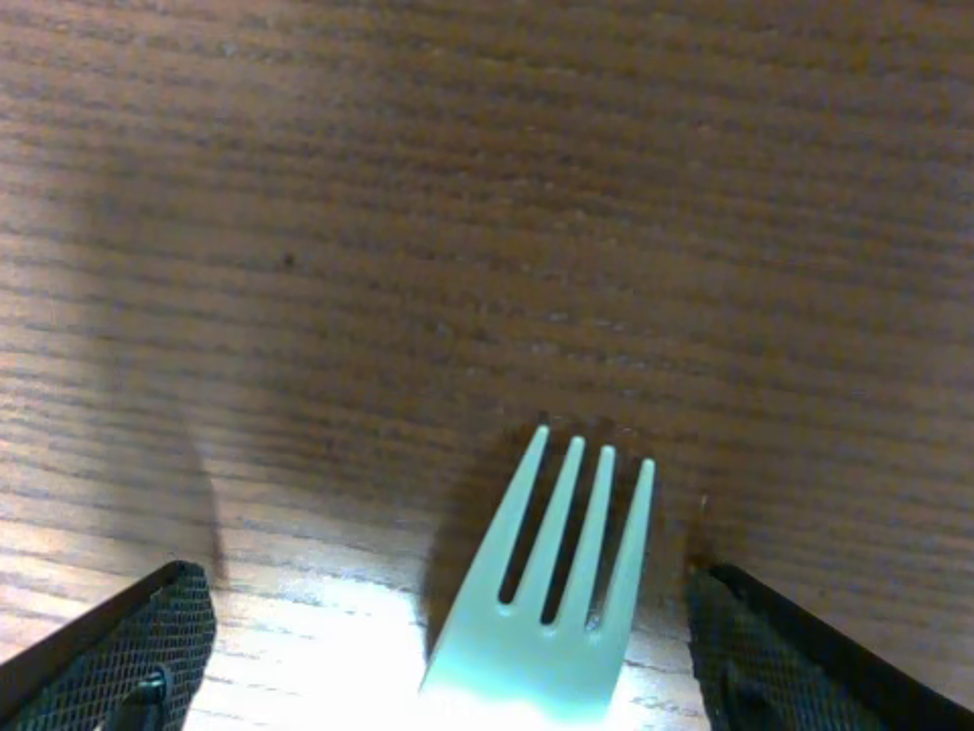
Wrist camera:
**Question:** How far sideways must you move the gripper to be aligned with the fork?
**Answer:** 0.5 inches right

